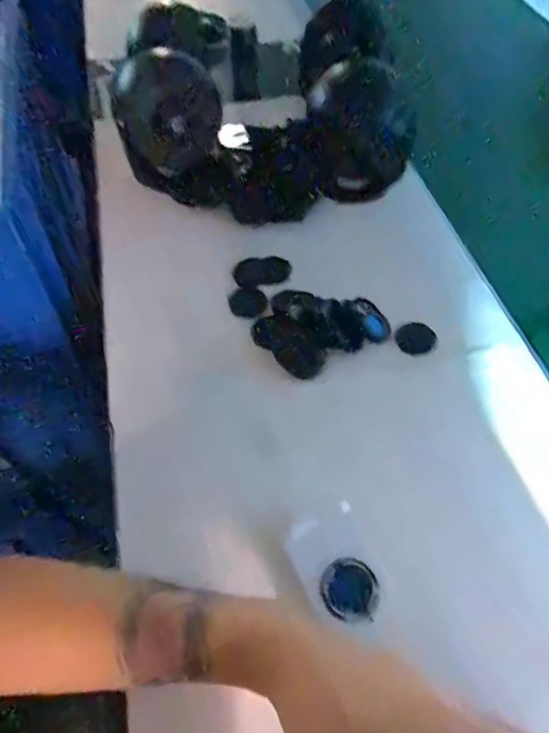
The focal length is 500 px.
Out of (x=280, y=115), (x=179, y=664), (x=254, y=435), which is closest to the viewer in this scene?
(x=179, y=664)

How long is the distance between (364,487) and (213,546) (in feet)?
0.498

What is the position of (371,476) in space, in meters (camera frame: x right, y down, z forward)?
(0.093, 0.106, 0.482)

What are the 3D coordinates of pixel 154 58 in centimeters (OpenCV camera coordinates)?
(-12.0, -30.9, 51.0)

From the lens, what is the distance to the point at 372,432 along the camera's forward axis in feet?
1.556

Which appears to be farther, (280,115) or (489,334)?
(280,115)

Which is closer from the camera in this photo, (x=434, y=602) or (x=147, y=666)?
(x=147, y=666)

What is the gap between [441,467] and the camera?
48.2 centimetres

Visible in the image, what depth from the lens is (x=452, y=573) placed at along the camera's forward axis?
47.4 centimetres

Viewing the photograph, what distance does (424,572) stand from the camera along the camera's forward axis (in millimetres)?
478

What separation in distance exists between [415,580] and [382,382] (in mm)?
191

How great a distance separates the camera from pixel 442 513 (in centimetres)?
48.3

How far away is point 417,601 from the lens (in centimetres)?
47.2

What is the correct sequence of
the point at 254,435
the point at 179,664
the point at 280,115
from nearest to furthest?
1. the point at 179,664
2. the point at 254,435
3. the point at 280,115

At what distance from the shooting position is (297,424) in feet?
1.510

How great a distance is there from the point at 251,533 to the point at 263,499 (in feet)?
0.113

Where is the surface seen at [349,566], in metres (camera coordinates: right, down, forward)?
(0.051, 0.136, 0.342)

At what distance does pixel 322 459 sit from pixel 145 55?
1.402 feet

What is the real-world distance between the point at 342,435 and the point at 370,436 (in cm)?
2.8

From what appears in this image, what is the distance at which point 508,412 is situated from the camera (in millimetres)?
474

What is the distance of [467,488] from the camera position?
0.481 meters

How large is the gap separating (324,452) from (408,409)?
0.291 feet

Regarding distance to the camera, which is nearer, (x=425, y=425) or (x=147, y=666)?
(x=147, y=666)
